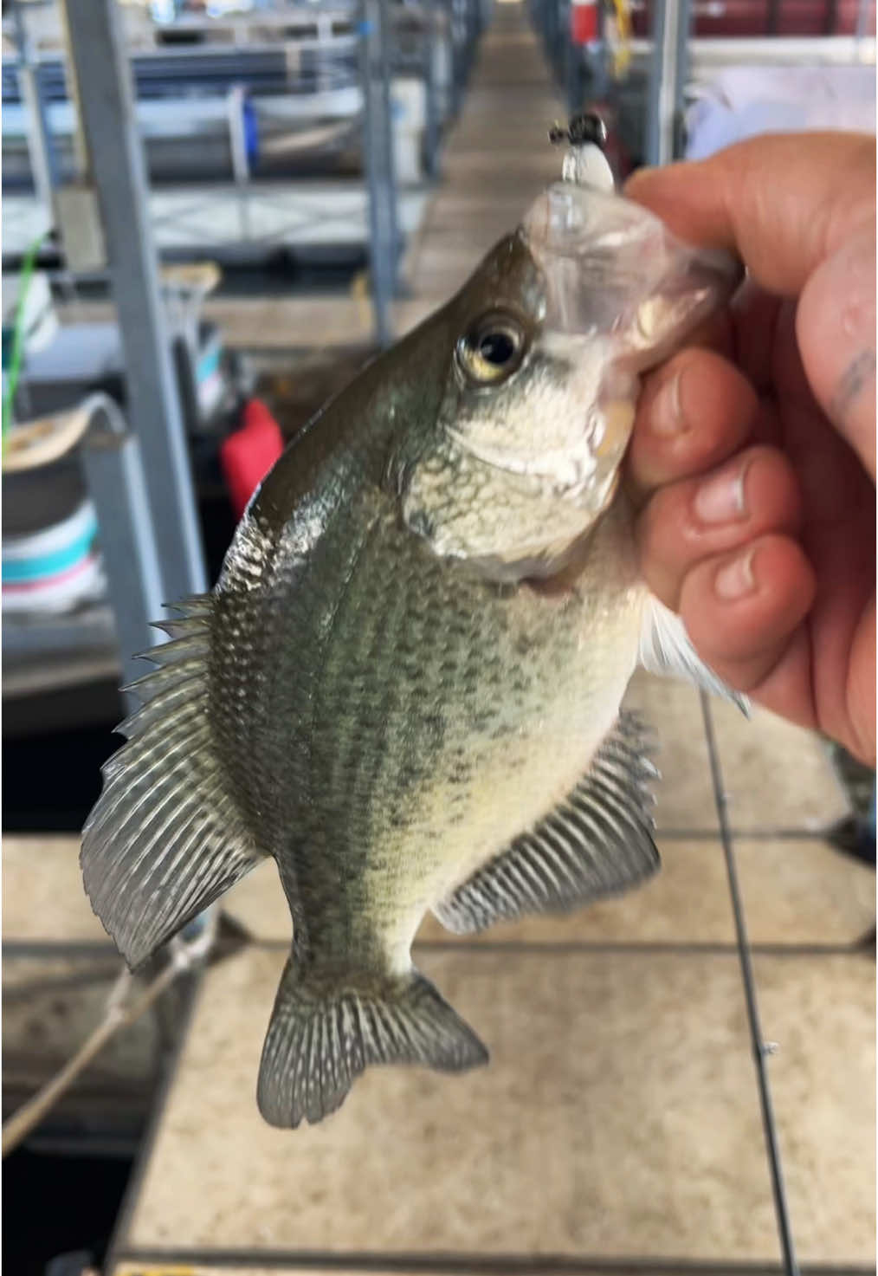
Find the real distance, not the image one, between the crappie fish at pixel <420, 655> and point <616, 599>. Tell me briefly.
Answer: Straight-line distance, the crappie fish at pixel <420, 655> to point <616, 599>: 1.6 inches.
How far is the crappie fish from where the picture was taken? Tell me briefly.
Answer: The camera is separated from the crappie fish by 12.7 inches.
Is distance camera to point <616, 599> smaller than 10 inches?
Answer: No
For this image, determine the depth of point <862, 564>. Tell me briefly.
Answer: From where the picture was taken, point <862, 564> is about 14.7 inches away.
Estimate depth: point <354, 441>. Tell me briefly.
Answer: Relative to the camera, point <354, 441> sits at a depth of 12.3 inches.
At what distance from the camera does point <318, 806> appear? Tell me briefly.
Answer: Seen from the camera, point <318, 806> lies at a depth of 12.7 inches.
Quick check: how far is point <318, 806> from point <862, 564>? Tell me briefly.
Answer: Taking depth into account, point <318, 806> and point <862, 564> are 5.2 inches apart.
